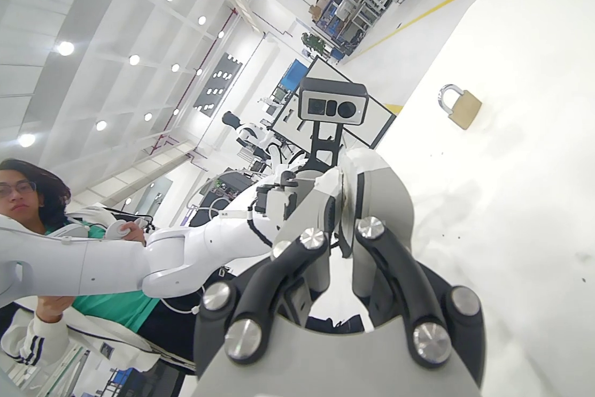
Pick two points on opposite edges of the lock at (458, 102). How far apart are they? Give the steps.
True span ≈ 4.1 cm
Opposite edges: (449, 115), (467, 91)
Span in pixels = √((467 - 449)² + (115 - 91)²) = 30 px
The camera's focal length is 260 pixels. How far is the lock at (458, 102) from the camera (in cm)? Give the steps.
Distance from the camera = focal length × true span / span in pixels = 260 × 4.1 / 30 = 35.5 cm
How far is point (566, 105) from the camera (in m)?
0.249
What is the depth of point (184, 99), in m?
5.970
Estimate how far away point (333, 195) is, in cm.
10.1
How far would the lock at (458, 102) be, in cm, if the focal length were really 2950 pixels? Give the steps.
Distance from the camera = focal length × true span / span in pixels = 2950 × 4.1 / 30 = 403.2 cm
